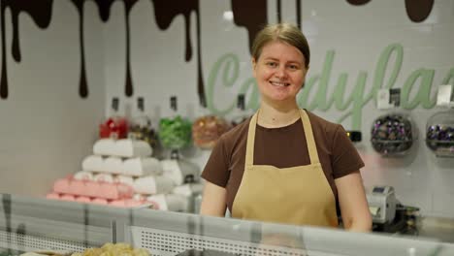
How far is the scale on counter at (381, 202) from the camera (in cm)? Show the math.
Opposite edges: (381, 186), (381, 224)
Real span: about 22.9 cm
Span in the image = 224 - 186 = 38 px
Focal length: about 520 px
Depth = focal length * real span / span in the image = 520 * 22.9 / 38 = 313.4 cm
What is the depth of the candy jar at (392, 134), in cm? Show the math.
Opposite edges: (370, 134), (413, 134)
Real span: about 27.6 cm
Span in the image = 413 - 370 = 43 px
Depth = focal length * real span / span in the image = 520 * 27.6 / 43 = 333.8 cm
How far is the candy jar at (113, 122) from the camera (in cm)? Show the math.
Opposite edges: (114, 97), (114, 138)
Real span: about 36.2 cm
Span in the image = 138 - 97 = 41 px
Depth = focal length * real span / span in the image = 520 * 36.2 / 41 = 459.1 cm
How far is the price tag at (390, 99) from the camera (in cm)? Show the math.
Opposite edges: (376, 98), (400, 98)
Real span: about 15.8 cm
Span in the image = 400 - 376 = 24 px
Depth = focal length * real span / span in the image = 520 * 15.8 / 24 = 342.3 cm
